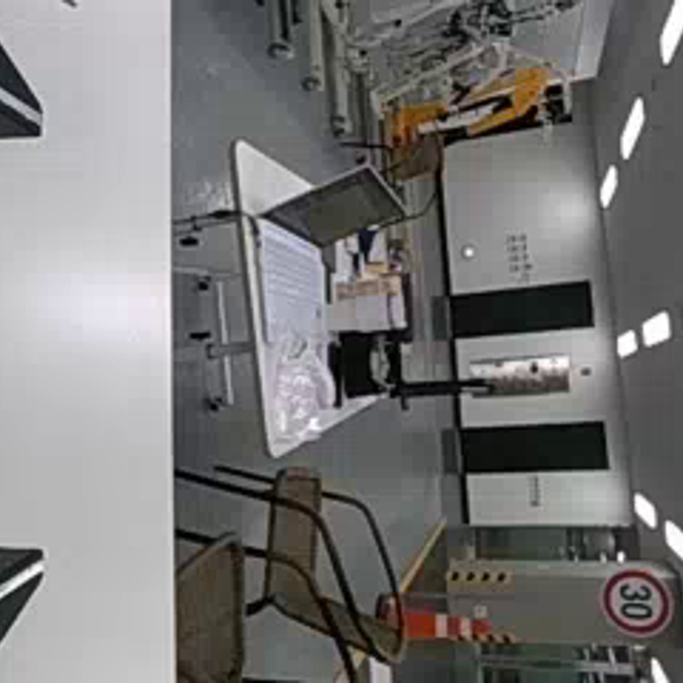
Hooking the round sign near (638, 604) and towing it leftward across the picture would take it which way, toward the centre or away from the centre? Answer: Toward the centre.
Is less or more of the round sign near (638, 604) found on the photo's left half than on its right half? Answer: Less.
